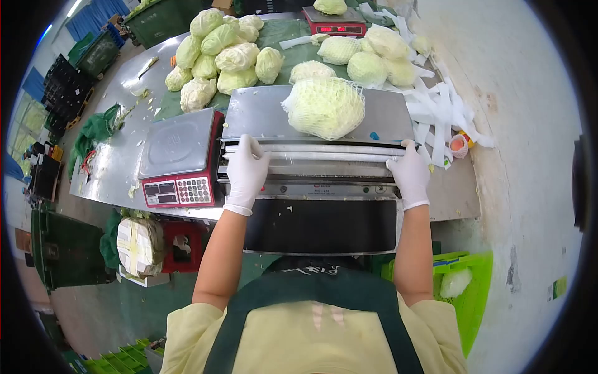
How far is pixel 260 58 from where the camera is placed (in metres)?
0.568

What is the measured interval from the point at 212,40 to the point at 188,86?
0.208 metres

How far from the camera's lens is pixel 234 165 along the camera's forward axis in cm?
34.1

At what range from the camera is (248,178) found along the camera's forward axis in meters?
0.330

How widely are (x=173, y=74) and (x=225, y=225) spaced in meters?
0.815

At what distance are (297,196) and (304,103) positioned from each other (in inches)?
8.51

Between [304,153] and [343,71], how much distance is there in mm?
526

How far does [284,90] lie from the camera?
474 mm

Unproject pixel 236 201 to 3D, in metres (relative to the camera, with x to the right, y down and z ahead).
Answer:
(-0.103, 0.032, 0.319)

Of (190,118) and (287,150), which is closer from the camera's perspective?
(287,150)

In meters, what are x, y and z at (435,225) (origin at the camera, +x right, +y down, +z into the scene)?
(0.740, 0.223, 0.803)

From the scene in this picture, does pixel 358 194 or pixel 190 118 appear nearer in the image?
pixel 358 194

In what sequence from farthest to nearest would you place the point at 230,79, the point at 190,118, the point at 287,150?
the point at 230,79 → the point at 190,118 → the point at 287,150

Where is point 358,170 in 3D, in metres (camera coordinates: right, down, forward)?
(0.137, -0.028, 0.404)

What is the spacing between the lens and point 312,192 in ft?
1.484

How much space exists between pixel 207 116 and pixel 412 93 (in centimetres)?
76.6

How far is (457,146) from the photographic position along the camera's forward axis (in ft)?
1.785

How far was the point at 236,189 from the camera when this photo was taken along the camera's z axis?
0.325m

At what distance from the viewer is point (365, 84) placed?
0.610 meters

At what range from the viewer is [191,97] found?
23.92 inches

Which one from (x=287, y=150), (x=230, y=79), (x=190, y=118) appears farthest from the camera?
(x=230, y=79)

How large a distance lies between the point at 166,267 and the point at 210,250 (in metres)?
0.871
